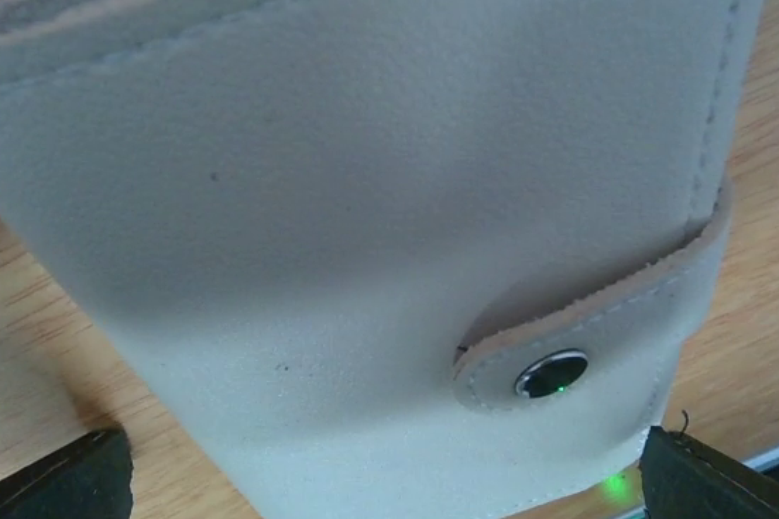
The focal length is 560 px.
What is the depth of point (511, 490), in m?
0.100
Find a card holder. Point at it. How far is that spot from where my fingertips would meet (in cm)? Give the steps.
Where the fingertips would meet: pixel (384, 460), depth: about 9.5 cm
Card holder: pixel (359, 241), depth: about 5.8 cm
Ahead = object depth - fingertip depth = 5.8 - 9.5 = -3.7 cm
Right of the fingertips: about -0.3 cm
Down from the fingertips: about -3.6 cm
Total distance = sqrt(ahead^2 + right^2 + down^2) = sqrt((-3.7)^2 + (-0.3)^2 + (-3.6)^2) = 5.2 cm
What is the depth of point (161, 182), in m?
0.050
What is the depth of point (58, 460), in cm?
7.9
